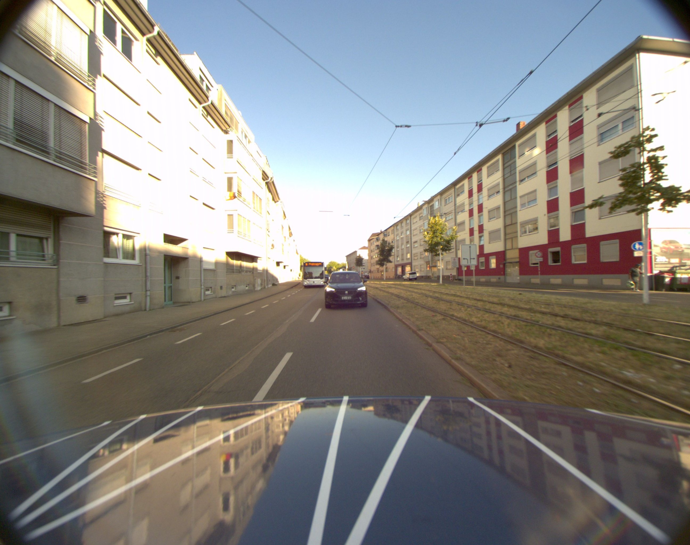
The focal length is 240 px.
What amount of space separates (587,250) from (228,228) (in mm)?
27610

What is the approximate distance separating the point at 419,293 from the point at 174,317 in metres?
12.4

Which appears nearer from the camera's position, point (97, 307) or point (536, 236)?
point (97, 307)

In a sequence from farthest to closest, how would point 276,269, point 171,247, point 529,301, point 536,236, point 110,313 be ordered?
point 276,269 > point 536,236 > point 171,247 > point 529,301 > point 110,313

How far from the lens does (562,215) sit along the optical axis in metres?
21.0

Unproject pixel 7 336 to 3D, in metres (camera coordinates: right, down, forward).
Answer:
(-8.58, 1.54, 6.14)

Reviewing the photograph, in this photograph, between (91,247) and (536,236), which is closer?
(91,247)

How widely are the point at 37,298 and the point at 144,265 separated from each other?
12.0 ft

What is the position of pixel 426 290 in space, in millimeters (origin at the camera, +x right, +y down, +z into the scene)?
(5300, 1044, 15972)

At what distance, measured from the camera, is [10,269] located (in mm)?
6311

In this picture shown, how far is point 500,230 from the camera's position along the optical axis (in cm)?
2876

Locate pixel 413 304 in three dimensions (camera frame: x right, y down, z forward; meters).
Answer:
(2.87, 1.26, 10.43)

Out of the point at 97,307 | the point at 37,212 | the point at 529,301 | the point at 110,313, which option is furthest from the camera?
the point at 529,301

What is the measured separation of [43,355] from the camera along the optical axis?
519 centimetres

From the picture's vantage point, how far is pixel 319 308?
11.4 meters

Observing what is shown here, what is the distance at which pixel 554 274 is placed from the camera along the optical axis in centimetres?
2188

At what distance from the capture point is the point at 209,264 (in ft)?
49.6

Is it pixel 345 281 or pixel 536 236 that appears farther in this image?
pixel 536 236

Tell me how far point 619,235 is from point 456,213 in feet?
74.0

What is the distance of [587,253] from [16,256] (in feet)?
100

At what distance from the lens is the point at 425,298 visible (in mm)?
11970

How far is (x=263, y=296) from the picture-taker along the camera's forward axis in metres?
17.9

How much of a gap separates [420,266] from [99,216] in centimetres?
5098
